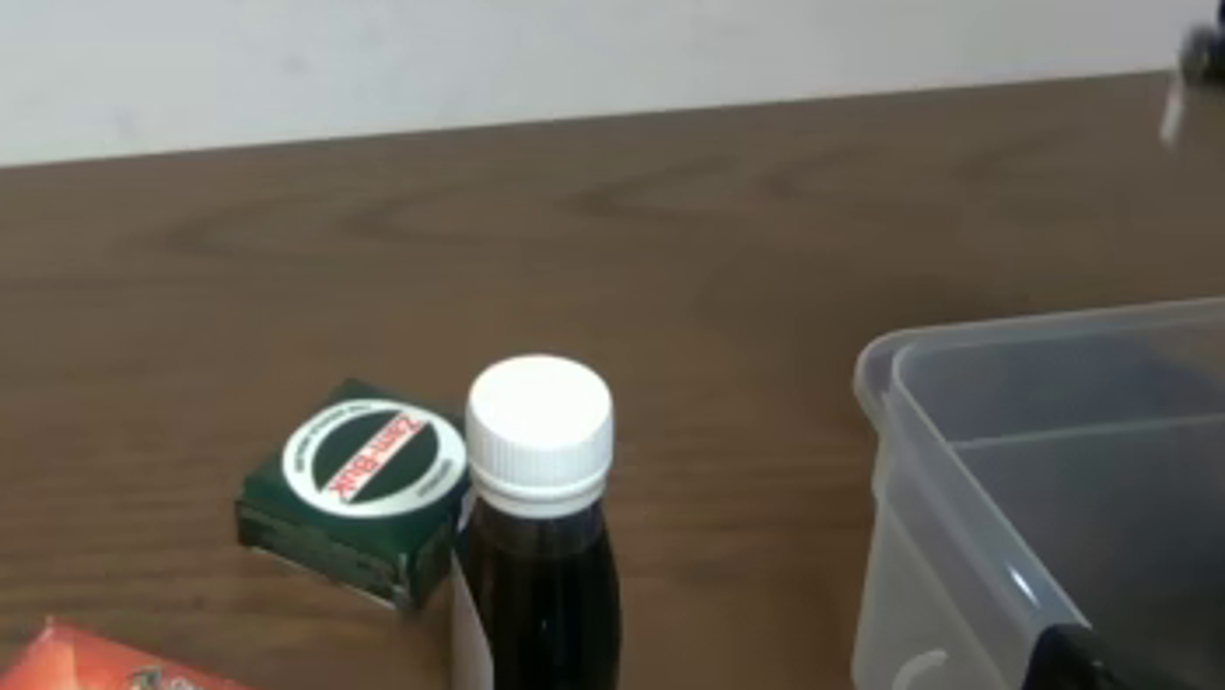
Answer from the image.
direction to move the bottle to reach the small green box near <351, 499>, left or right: left
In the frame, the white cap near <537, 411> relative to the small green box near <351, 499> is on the right.
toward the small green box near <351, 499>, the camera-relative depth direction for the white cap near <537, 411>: farther
